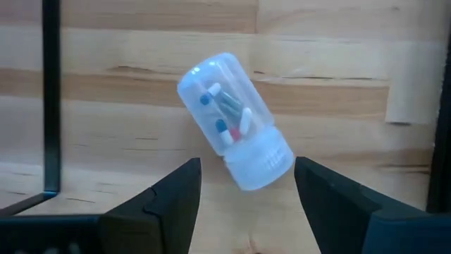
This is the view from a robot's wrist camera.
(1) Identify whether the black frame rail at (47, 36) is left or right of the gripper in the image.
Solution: For alignment with the black frame rail at (47, 36), the direction of travel is left.
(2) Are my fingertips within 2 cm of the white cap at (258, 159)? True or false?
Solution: True.
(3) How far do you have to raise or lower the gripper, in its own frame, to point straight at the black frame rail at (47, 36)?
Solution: For the arm to point straight at the black frame rail at (47, 36), its up/down shift in the gripper's own frame is 5.9 cm up.
